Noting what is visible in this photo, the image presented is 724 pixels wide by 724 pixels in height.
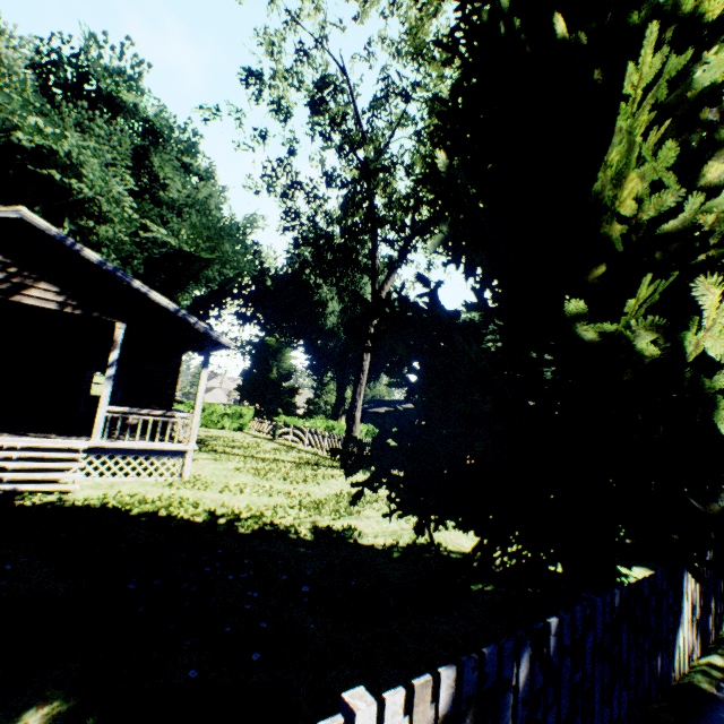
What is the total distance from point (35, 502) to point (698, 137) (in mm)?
12547

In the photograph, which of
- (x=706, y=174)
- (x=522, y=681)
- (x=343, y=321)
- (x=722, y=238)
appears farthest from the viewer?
(x=343, y=321)

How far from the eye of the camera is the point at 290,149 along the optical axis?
15.0 meters

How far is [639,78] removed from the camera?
2670 mm

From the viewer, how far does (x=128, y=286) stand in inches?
422

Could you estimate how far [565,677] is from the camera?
2682 millimetres

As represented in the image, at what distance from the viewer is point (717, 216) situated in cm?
338

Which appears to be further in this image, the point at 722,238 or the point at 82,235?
the point at 82,235

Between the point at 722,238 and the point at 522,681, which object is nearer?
the point at 522,681

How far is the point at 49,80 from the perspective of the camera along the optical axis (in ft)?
83.3

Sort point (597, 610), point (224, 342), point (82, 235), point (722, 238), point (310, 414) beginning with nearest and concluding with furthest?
point (597, 610)
point (722, 238)
point (224, 342)
point (82, 235)
point (310, 414)

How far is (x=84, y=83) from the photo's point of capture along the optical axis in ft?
87.4

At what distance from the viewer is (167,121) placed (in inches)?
1088

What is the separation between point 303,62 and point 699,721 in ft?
66.5

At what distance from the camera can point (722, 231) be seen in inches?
157

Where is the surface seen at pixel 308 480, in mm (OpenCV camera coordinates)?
(-2038, 4483, 13727)

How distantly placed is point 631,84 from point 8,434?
14434 millimetres

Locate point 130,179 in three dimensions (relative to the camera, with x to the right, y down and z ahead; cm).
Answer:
(-1916, -1513, 2998)

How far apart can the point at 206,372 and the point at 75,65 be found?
28192 millimetres

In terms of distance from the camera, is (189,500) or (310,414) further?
(310,414)

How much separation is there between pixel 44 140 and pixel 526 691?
27032 mm

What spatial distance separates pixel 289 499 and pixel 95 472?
213 inches

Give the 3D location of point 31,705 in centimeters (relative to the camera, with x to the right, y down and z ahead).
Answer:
(-267, 277, 292)
